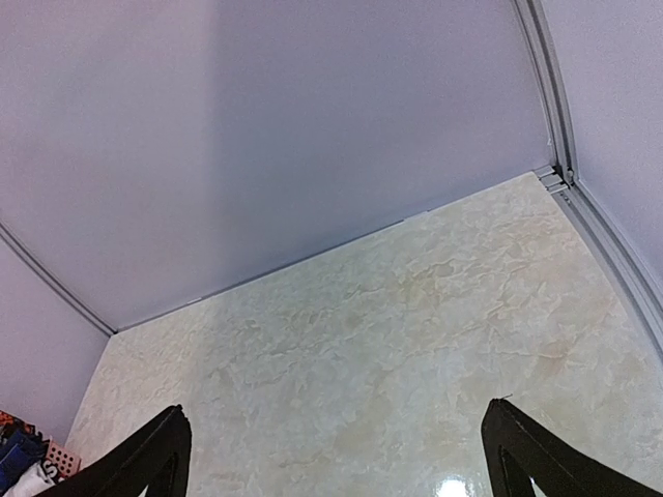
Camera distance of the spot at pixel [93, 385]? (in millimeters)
725 millimetres
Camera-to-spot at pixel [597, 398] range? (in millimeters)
238 millimetres
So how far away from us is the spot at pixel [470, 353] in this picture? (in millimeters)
347 millimetres
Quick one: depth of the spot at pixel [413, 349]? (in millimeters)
389 millimetres
